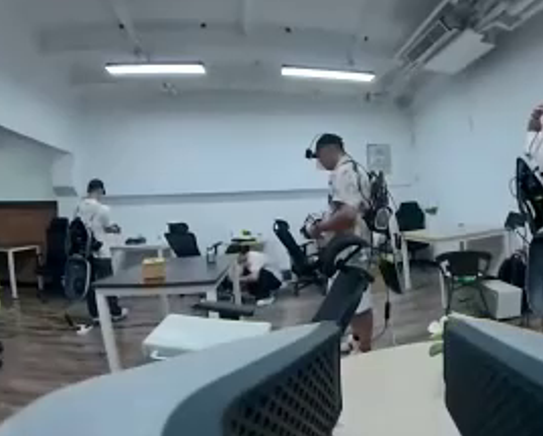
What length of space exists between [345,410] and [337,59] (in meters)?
4.268

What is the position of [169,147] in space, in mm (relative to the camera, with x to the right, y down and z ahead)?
(-1652, -1073, 5026)

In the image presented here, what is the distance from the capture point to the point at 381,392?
589 mm

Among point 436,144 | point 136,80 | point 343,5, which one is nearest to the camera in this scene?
point 343,5

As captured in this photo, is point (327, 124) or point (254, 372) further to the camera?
point (327, 124)

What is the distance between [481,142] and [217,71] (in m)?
4.025

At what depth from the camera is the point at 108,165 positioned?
4.992 metres

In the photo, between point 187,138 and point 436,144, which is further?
point 187,138

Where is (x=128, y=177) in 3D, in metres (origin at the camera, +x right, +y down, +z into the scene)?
(-2.280, -0.581, 5.041)

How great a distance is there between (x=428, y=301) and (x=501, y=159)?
6.251 ft

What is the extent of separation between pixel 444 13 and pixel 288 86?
279.8 centimetres

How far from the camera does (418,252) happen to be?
4.836 m

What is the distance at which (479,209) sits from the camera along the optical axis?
10.776 feet

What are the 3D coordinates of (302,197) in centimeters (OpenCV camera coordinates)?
(50.5, -33.2, 515.2)

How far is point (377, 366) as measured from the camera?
700 millimetres

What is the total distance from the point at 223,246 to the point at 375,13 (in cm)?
396.0

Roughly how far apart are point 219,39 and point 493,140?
148.11 inches

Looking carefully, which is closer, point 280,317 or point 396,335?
point 396,335

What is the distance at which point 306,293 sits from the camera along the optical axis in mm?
4288

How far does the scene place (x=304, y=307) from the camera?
3.674 metres

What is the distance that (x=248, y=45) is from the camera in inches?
149.30

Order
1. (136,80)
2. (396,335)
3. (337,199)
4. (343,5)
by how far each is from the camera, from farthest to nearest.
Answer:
(136,80), (343,5), (396,335), (337,199)

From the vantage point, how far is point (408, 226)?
4971 millimetres
